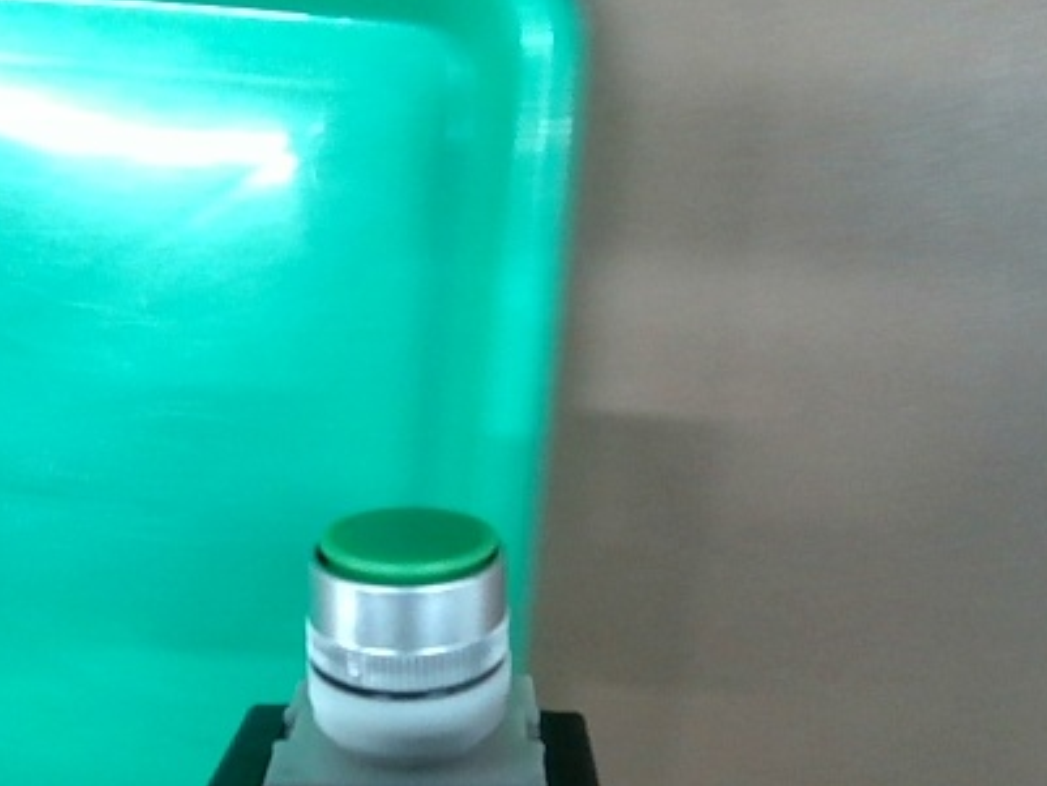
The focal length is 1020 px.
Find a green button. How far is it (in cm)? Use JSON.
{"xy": [385, 544], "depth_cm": 13.9}
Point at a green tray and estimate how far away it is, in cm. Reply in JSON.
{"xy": [100, 210], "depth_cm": 20.9}
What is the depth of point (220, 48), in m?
0.199
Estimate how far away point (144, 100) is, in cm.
20.2
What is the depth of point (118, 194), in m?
0.208
